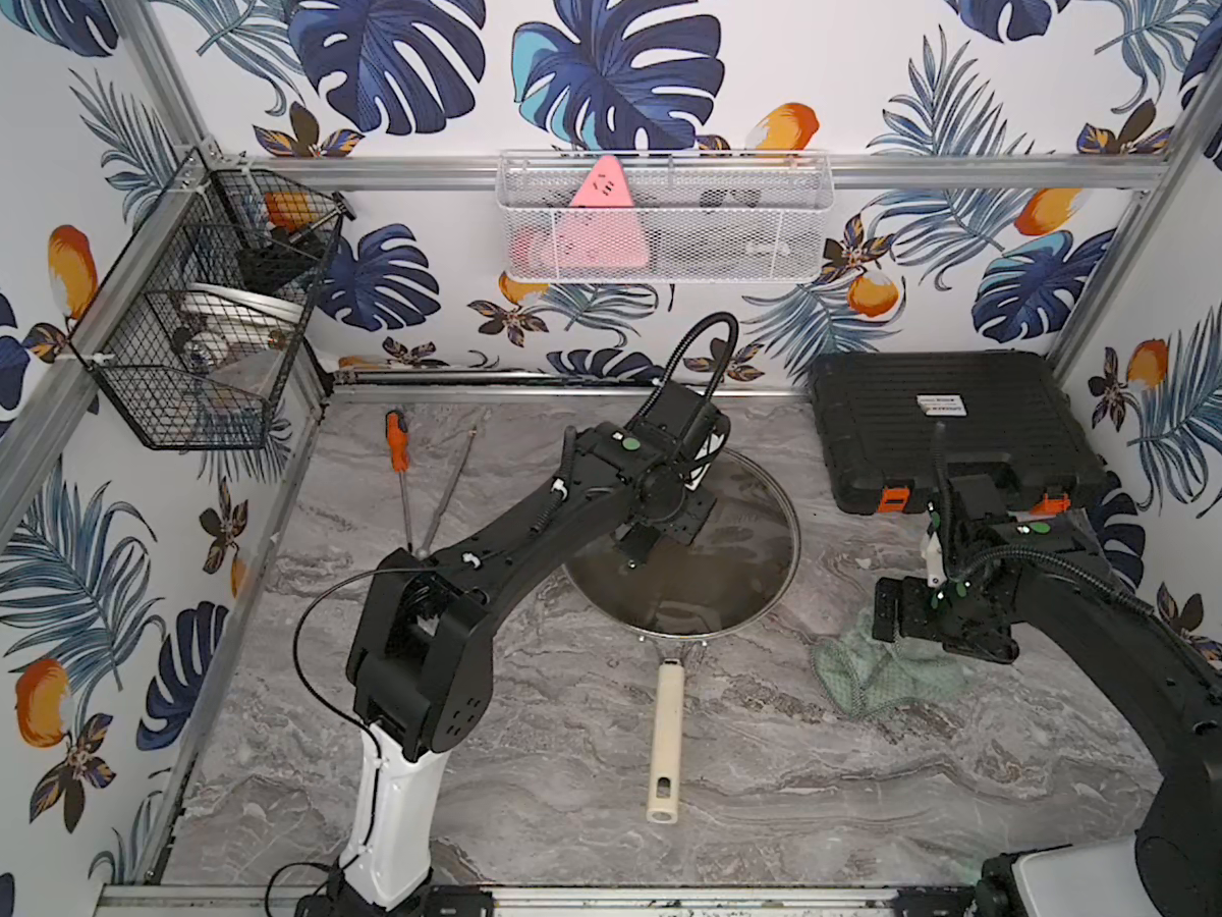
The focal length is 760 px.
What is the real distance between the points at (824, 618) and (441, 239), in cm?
73.1
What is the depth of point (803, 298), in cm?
112.7
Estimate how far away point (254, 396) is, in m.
0.746
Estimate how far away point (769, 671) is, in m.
0.941
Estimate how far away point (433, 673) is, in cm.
51.3
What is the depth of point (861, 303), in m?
1.141
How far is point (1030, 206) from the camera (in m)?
1.006
